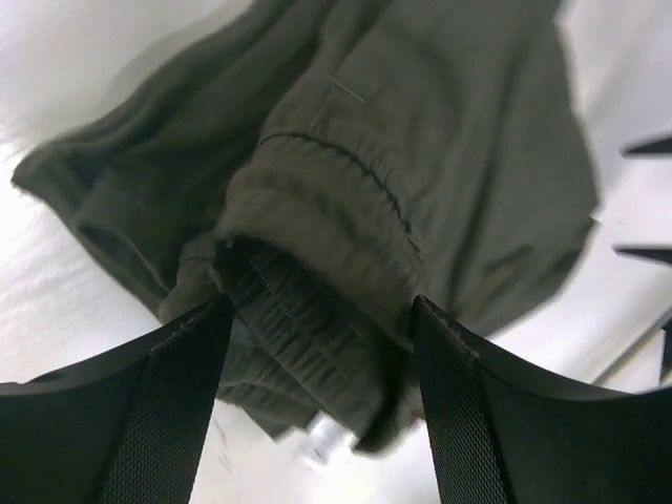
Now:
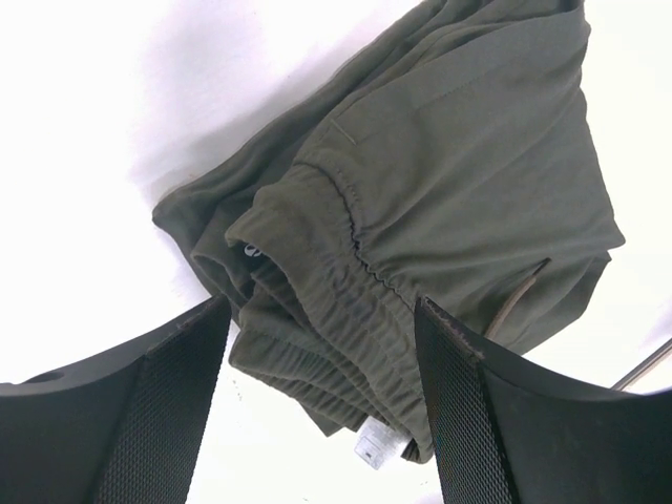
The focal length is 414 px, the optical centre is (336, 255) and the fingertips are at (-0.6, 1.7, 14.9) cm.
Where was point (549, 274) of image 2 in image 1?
[527, 261]
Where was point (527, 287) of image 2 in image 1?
[505, 278]
